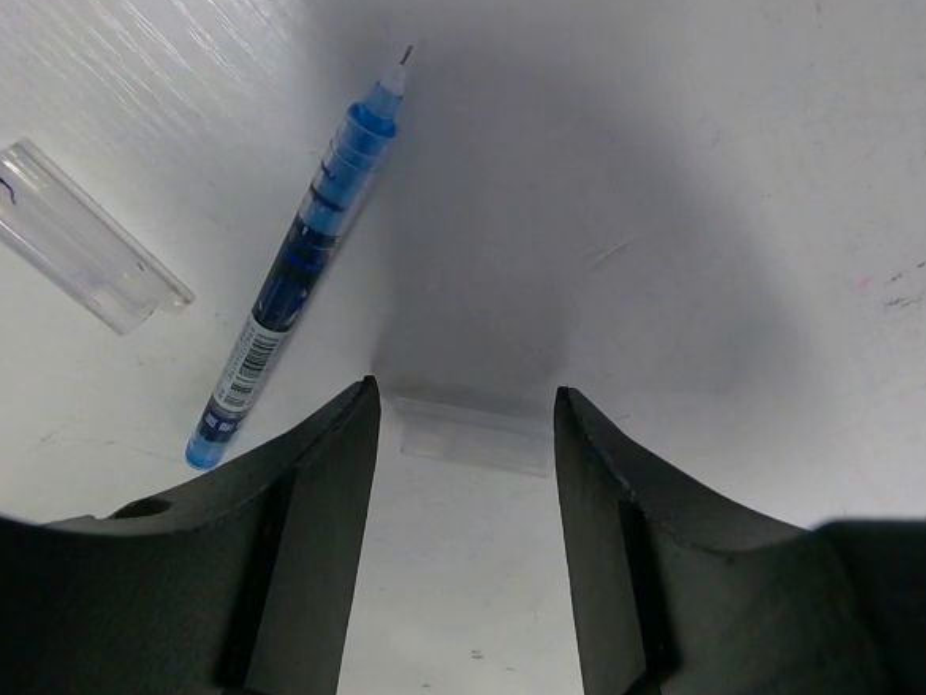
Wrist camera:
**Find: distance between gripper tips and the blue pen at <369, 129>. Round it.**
The blue pen at <369, 129> is 0.07 meters away.

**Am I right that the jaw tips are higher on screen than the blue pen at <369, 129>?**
No.

